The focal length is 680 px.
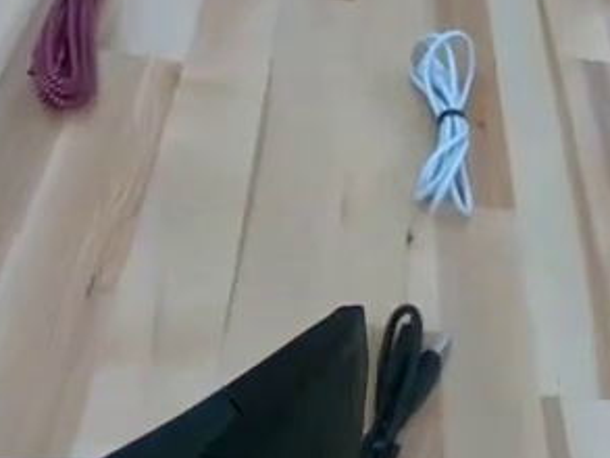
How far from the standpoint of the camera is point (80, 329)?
10.99 inches

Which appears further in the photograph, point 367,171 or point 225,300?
point 367,171

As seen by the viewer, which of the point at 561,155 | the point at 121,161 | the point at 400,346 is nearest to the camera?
the point at 400,346

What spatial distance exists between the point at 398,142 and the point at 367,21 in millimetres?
100

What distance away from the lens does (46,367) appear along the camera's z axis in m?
0.269

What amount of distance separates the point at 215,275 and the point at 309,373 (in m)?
0.221

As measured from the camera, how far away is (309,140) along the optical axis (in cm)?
34.9

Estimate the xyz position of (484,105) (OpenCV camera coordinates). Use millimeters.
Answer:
(104, -72, 380)

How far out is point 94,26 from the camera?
37.7 cm

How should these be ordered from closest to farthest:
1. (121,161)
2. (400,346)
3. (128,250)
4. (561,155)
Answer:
(400,346)
(128,250)
(121,161)
(561,155)

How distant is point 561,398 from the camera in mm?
274

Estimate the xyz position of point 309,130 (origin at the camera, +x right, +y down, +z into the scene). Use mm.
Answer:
(3, -51, 353)

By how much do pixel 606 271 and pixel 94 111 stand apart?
0.859 ft

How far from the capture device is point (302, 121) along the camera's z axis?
35.6 centimetres

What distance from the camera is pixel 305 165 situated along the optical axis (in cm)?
33.9

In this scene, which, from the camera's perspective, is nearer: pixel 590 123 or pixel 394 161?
pixel 394 161

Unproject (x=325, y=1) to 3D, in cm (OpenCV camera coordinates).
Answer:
(1.4, -14.1, 41.9)

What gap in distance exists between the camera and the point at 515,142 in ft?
1.193

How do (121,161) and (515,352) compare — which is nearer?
(515,352)

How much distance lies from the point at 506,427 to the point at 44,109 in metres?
0.256

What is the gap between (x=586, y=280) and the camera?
1.023ft

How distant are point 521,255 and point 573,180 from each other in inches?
2.62

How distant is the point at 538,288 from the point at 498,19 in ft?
0.686
